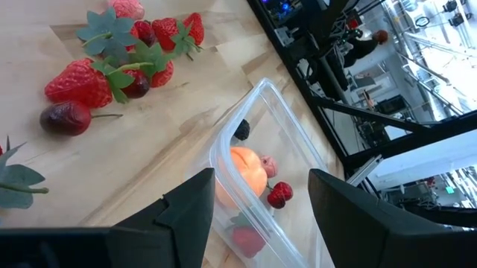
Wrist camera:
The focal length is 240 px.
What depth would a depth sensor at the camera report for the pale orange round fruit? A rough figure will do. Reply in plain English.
The camera is 0.22 m from the pale orange round fruit.

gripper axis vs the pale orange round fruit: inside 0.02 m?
nope

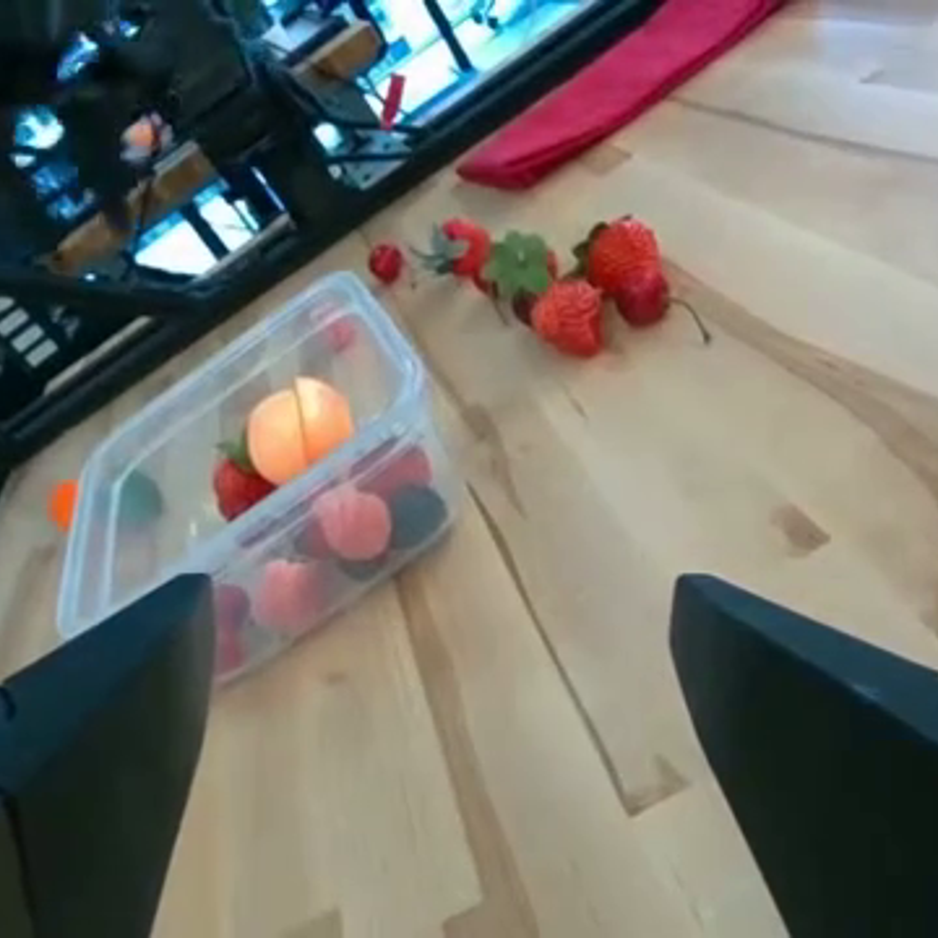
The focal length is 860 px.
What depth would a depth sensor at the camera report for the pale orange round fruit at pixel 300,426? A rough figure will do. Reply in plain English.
The camera is 0.38 m from the pale orange round fruit at pixel 300,426.

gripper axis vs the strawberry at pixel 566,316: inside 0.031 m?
nope

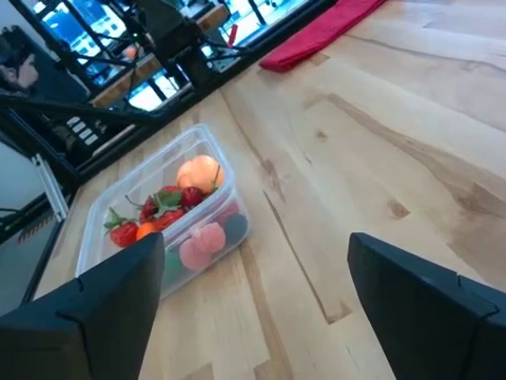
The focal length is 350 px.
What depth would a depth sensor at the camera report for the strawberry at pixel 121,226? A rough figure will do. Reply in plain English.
The camera is 0.37 m from the strawberry at pixel 121,226.

